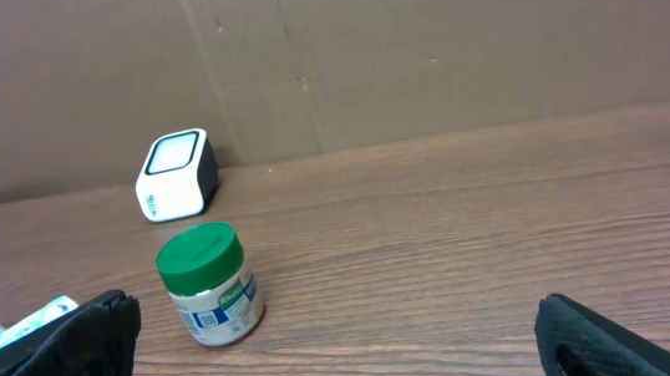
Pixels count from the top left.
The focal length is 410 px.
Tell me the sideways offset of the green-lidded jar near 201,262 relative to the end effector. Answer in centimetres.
Left: 11.0 cm
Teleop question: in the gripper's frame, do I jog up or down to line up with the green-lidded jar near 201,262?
Down
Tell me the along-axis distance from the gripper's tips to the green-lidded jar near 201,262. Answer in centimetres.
17.4 cm
